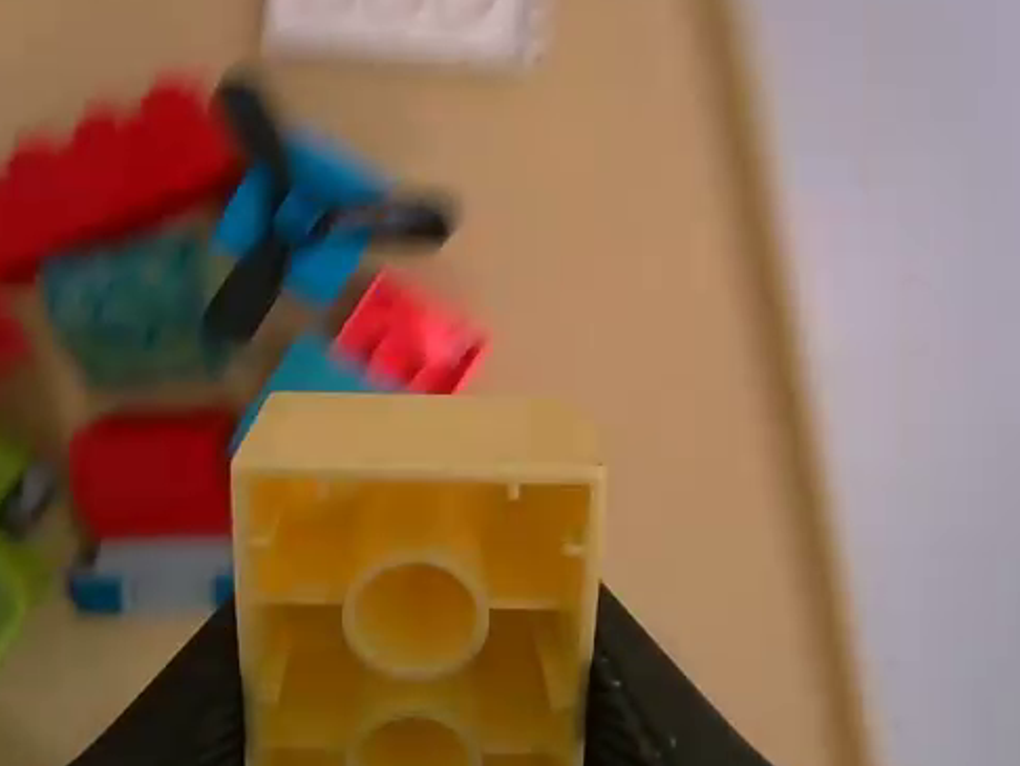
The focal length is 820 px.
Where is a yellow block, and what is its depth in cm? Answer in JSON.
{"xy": [425, 433], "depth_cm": 8.3}
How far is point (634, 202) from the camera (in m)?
0.21
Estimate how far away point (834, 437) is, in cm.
21.6
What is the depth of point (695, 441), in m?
0.21
